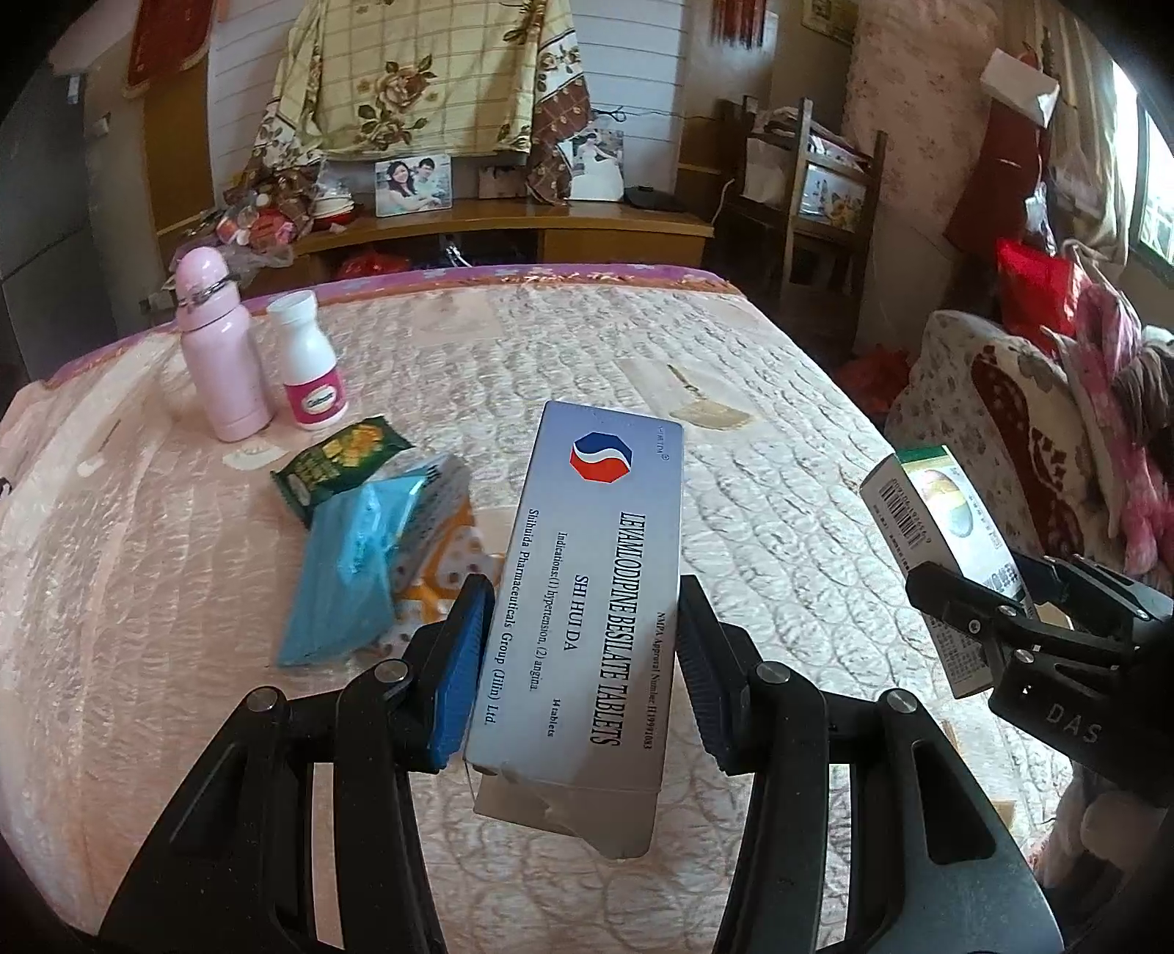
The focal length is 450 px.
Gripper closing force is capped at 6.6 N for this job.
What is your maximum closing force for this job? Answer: 6.6 N
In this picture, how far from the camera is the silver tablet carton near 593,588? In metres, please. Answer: about 0.11 m
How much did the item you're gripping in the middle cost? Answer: I can't tell its price from the photo.
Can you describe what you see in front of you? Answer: A medicine box is held between black gripper jaws above a quilted, light-coloured surface with bottles and packets on it, while a second gripper on the right holds another box and a room with framed photos is behind.
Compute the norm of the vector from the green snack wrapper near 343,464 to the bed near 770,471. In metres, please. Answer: about 0.30 m
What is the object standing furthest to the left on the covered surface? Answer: It is a pink bottle with a rounded cap.
